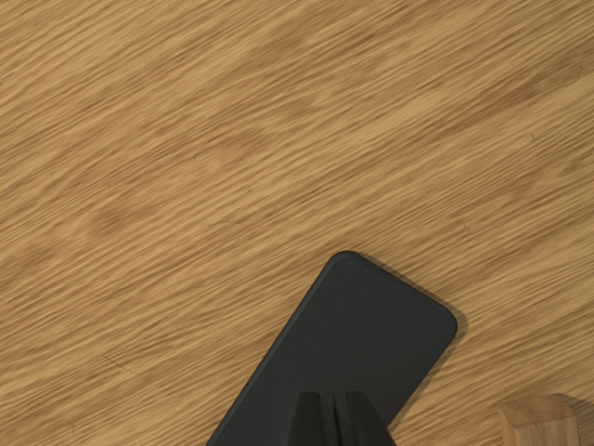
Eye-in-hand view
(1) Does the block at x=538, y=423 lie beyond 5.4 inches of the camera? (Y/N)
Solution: Y
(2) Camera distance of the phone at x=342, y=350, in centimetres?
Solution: approx. 24.3 centimetres
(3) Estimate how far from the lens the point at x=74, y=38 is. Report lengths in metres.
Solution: approx. 0.217 metres
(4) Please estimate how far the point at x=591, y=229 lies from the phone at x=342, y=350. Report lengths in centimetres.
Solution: approx. 12.7 centimetres
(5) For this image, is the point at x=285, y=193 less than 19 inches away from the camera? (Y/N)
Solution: Y
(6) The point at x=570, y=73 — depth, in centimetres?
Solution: approx. 22.5 centimetres
